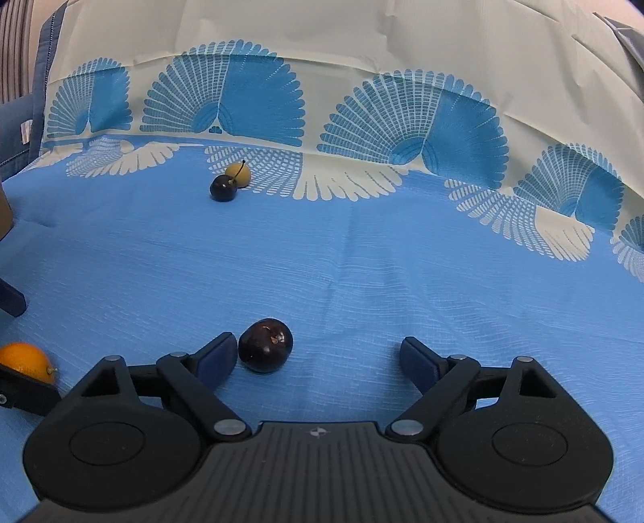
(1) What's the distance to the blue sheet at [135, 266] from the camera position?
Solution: 19.1 cm
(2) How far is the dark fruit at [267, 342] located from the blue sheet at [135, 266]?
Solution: 12.7 cm
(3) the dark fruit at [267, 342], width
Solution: 2.9 cm
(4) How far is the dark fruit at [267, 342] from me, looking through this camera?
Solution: 13.9 cm
